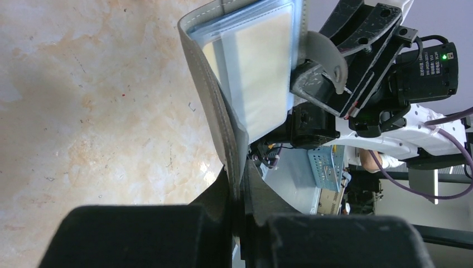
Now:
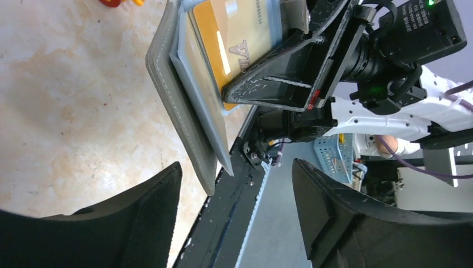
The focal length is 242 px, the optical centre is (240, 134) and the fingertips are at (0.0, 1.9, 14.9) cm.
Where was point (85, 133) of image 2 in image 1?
[103, 122]
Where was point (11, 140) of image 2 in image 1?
[33, 125]
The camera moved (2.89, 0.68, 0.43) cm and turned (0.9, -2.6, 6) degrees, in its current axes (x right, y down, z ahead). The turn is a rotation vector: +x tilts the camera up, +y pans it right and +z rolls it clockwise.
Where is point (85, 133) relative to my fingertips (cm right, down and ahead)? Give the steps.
Match in image 1: (103, 122)
Lens distortion: small
Corrected for the turn = (103, 122) rotated by (-0.9, 2.6, -6) degrees = (117, 140)
Parallax in x = 117 - 85 = 32 px
Pixels from centre = 117 - 240 = -123 px
Depth = (focal length * move right - pixels from centre * move ahead) / parallax = (242 * 2.89 - (-123) * 0.43) / 32 = (699.38 - (-52.89)) / 32 = 752.27 / 32 = 23.5 cm
Right of the camera = (x - centre x) * depth / focal length = (85 - 240) * 23.5 / 242 = -15.1 cm
Down from the camera = (y - centre y) * depth / focal length = (133 - 134) * 23.5 / 242 = -0.1 cm
Offset = (right, down, depth) - fingertips = (-15.1, -0.1, 23.5) - (0.0, 1.9, 14.9) = (-15.1, -2.0, 8.6) cm
Is that point where the fingertips would close? no
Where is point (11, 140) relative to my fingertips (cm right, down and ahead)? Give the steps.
Match in image 1: (33, 125)
Lens distortion: small
Corrected for the turn = (33, 125) rotated by (-0.9, 2.6, -6) degrees = (52, 149)
Parallax in x = 52 - 11 = 41 px
Pixels from centre = 52 - 240 = -188 px
Depth = (focal length * move right - pixels from centre * move ahead) / parallax = (242 * 2.89 - (-188) * 0.43) / 41 = (699.38 - (-80.84)) / 41 = 780.22 / 41 = 19.0 cm
Right of the camera ≈ -18.3 cm
Down from the camera ≈ 0.6 cm
Offset = (right, down, depth) - fingertips = (-18.3, 0.6, 19.0) - (0.0, 1.9, 14.9) = (-18.3, -1.3, 4.1) cm
Is that point where the fingertips would close? no
